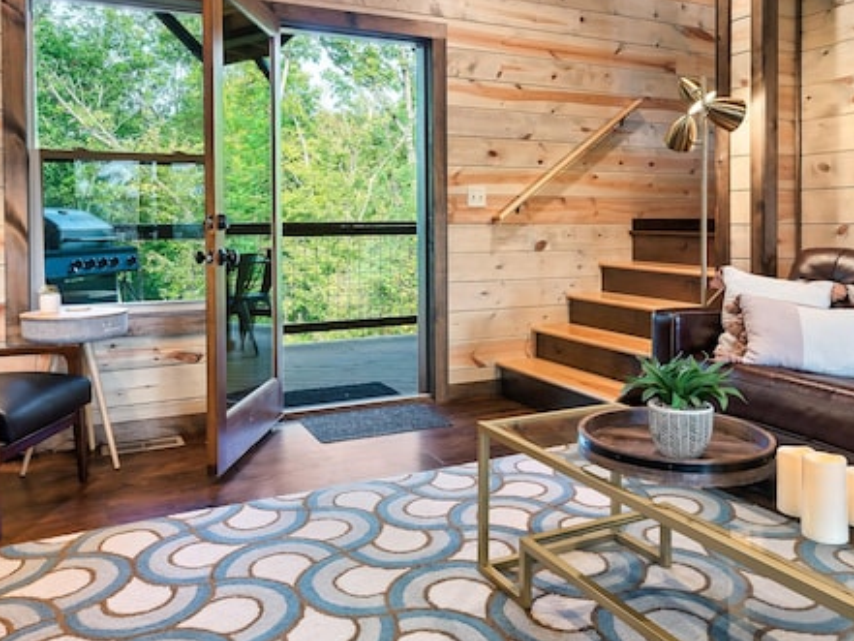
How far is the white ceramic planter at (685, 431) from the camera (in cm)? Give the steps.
Endpoints: (648, 429), (713, 429)
Physical span ≈ 15.4 cm
Apparent span = 713 - 648 = 65 px
Focal length ≈ 730 px
Depth = focal length * physical span / apparent span = 730 * 15.4 / 65 = 173.0 cm
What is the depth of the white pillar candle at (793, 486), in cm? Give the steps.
Endpoints: (798, 445), (783, 515)
Physical span ≈ 15.3 cm
Apparent span = sqrt((798 - 783)^2 + (515 - 445)^2) = 72 px
Depth = focal length * physical span / apparent span = 730 * 15.3 / 72 = 155.1 cm
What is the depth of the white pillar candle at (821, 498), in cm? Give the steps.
Endpoints: (826, 452), (824, 544)
Physical span ≈ 18.2 cm
Apparent span = sqrt((826 - 824)^2 + (544 - 452)^2) = 92 px
Depth = focal length * physical span / apparent span = 730 * 18.2 / 92 = 144.4 cm
